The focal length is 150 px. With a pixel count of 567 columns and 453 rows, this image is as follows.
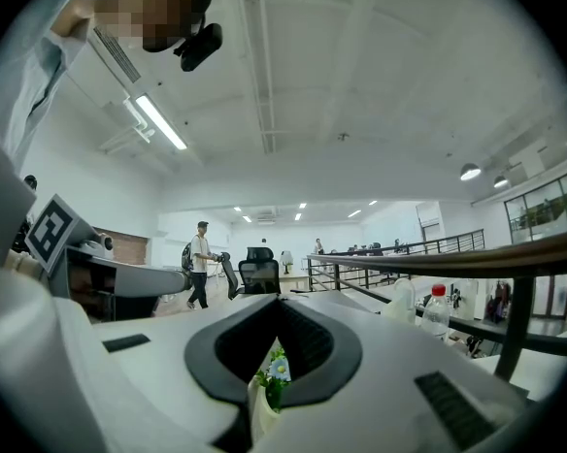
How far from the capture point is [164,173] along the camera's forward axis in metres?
3.18

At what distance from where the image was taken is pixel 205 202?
3.24 metres

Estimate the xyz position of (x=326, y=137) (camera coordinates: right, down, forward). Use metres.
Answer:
(1.021, -2.060, 3.018)

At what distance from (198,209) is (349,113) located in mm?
4027

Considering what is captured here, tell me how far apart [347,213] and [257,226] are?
3159mm

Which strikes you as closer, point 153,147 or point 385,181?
point 153,147

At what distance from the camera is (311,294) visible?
1090 millimetres

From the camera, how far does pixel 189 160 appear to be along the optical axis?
3175 mm

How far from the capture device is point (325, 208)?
4.94 m

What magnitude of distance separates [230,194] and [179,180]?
163.5 cm

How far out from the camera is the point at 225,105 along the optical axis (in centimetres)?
199.3

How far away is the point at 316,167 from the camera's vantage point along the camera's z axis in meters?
3.25

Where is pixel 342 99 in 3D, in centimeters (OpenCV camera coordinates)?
(108.6, -226.3, 203.0)

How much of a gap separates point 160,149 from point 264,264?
11.494 feet

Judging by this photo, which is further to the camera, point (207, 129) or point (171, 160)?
point (171, 160)

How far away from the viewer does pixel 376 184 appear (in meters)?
3.21

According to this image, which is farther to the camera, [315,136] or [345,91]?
[315,136]

